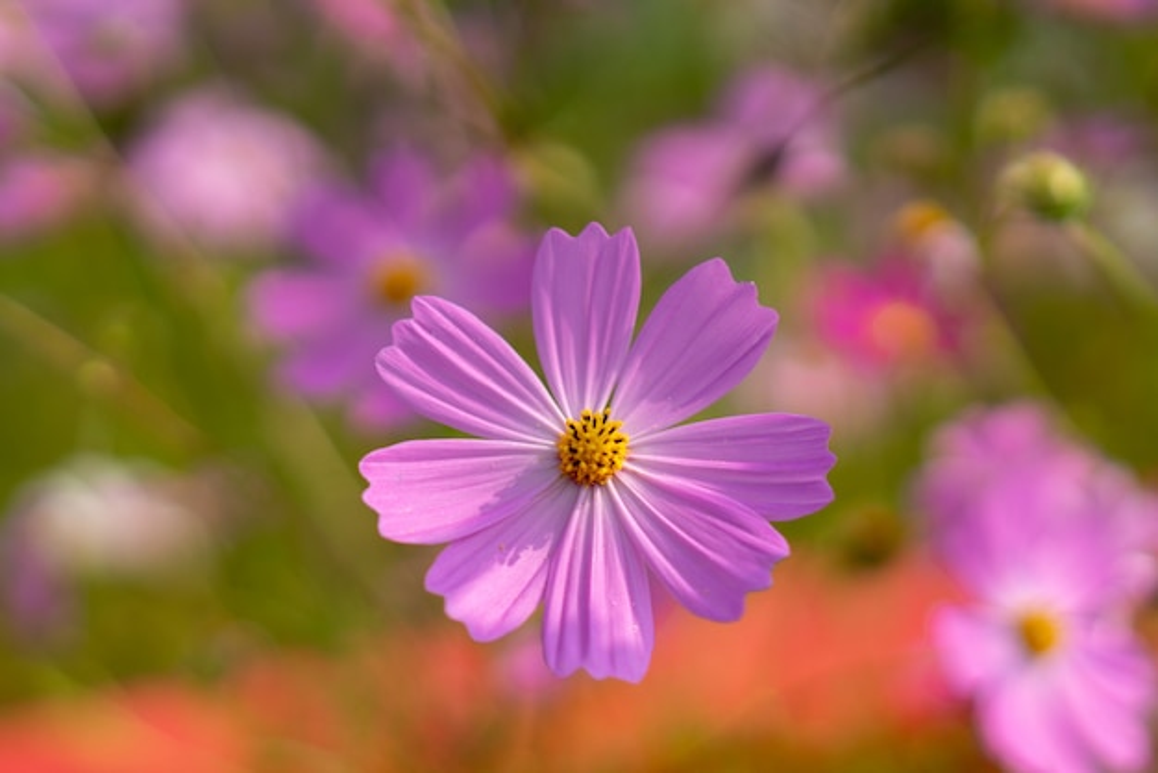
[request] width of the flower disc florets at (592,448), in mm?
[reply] 12 millimeters
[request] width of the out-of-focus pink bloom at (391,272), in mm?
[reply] 66 millimeters
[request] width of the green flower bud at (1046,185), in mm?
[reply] 11 millimeters
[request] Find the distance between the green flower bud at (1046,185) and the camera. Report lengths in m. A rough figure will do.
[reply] 0.33 meters
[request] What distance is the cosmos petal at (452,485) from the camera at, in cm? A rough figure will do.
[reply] 27 centimeters
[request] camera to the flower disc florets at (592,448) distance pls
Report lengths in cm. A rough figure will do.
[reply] 29 centimeters
